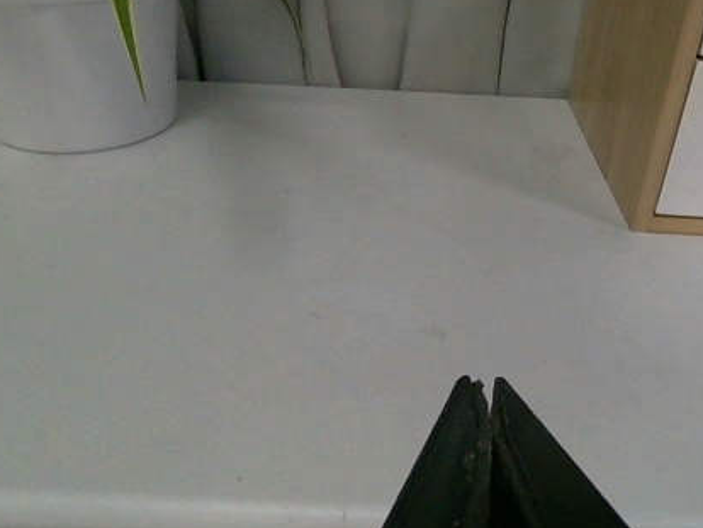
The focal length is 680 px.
Input: Camera distance of the potted plant near [55, 36]?
Output: About 46 centimetres from the camera.
Input: What's the spatial distance between the potted plant near [55, 36] and the spot at [428, 464]?
Output: Best guess: 47 centimetres.
Input: Compare the spot at [428, 464] with the spot at [335, 17]: which one is closer to the camera?
Output: Pretty sure it's the spot at [428, 464].
Input: Report the depth value at the spot at [277, 44].
Output: Its depth is about 65 centimetres.
